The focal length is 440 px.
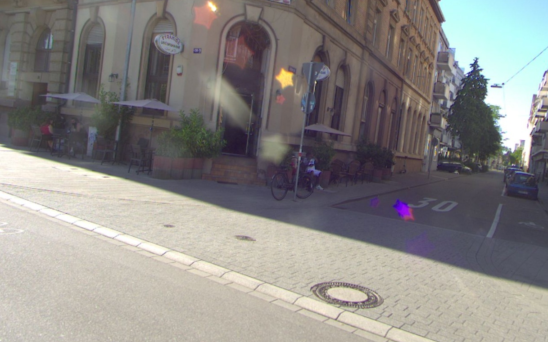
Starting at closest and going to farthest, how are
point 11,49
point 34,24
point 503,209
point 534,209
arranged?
1. point 503,209
2. point 534,209
3. point 34,24
4. point 11,49

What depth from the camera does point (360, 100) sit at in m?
21.1

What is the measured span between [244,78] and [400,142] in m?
17.5

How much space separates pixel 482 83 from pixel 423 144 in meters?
24.6

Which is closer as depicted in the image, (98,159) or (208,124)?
(208,124)

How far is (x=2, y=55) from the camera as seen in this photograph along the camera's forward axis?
76.4 ft

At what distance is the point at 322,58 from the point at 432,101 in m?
25.1

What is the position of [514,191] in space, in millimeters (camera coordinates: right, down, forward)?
(13681, 1162, 23980)

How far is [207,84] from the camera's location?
13904mm

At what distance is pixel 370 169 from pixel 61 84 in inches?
535

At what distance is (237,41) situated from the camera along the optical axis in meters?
14.6

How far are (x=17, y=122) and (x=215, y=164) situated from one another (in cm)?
831

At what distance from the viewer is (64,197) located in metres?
8.93

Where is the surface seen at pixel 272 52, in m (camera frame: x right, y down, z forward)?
(-0.02, -3.69, 14.39)

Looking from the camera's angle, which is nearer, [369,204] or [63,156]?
[369,204]

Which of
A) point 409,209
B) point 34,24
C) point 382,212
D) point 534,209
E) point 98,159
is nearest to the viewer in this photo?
point 382,212

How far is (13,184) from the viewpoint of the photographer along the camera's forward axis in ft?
31.5

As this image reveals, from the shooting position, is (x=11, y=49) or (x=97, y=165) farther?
(x=11, y=49)

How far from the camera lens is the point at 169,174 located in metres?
12.8

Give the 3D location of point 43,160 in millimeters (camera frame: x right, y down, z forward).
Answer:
(-6878, -320, 14321)

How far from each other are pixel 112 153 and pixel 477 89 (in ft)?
171

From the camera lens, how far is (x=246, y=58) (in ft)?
53.0

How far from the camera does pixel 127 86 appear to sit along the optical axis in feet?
54.4
